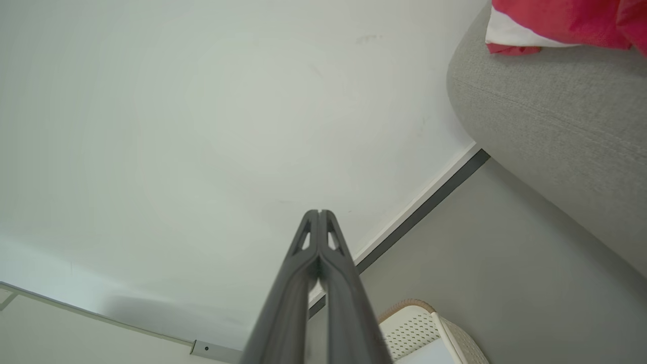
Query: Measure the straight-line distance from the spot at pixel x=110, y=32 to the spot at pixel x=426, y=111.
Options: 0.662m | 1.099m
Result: 0.662m
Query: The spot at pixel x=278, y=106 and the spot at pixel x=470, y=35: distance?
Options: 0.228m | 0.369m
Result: 0.369m
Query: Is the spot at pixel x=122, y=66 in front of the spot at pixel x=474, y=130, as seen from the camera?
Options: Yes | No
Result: No
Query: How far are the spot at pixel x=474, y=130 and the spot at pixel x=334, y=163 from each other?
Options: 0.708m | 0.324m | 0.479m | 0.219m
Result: 0.324m
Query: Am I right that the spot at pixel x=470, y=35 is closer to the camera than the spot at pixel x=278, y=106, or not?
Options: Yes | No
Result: Yes
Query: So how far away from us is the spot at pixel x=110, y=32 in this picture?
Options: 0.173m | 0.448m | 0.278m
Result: 0.448m
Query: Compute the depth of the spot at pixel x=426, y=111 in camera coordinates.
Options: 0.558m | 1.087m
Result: 0.558m
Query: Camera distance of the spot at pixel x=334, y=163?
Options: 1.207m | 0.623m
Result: 0.623m
